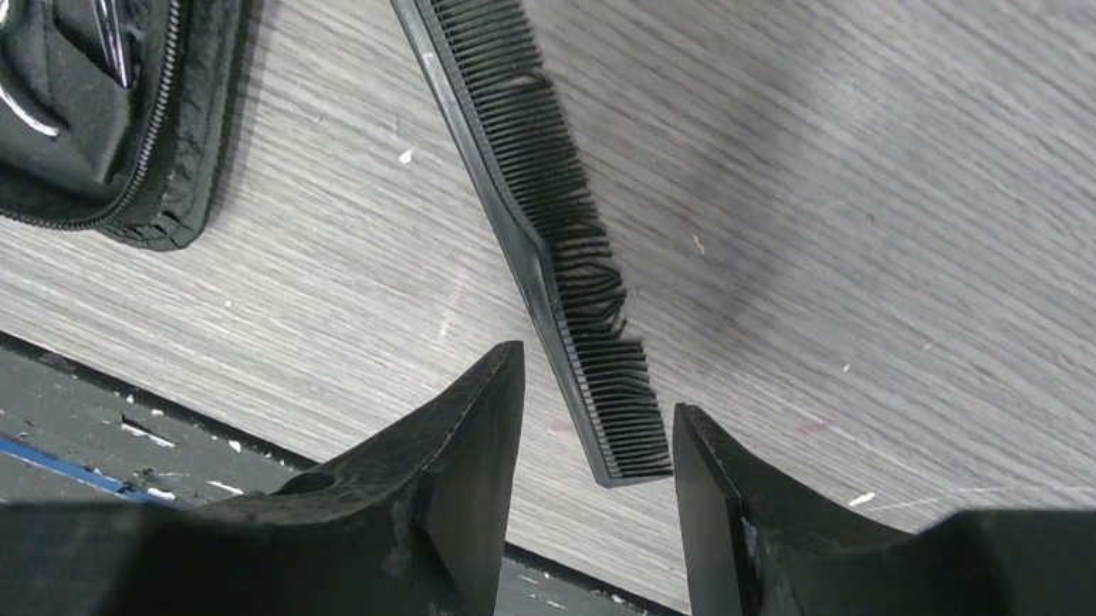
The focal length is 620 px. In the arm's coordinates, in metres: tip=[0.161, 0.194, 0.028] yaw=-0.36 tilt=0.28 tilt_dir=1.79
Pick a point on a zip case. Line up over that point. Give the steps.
Zip case: pixel (118, 67)
Spot straight below the gripper: (604, 367)
Offset right in the picture ≈ -0.096 m
Offset up in the picture ≈ 0.074 m
Picture right, in the arm's axes = (cos(yaw), sin(yaw)) = (cos(-0.36), sin(-0.36)) = (0.936, -0.352)
Picture up, in the arm's axes = (-sin(yaw), cos(yaw)) = (0.352, 0.936)
Move = offset right · picture right + offset up · picture up = -0.096 · (0.936, -0.352) + 0.074 · (0.352, 0.936) = (-0.064, 0.103) m
New position = tip + move = (0.161, 0.194) + (-0.064, 0.103) = (0.097, 0.297) m
Length of the move = √((-0.064)² + 0.103²) = 0.121 m
Lined up before moving (within 0.02 m)? 0.121 ≥ 0.02, so no
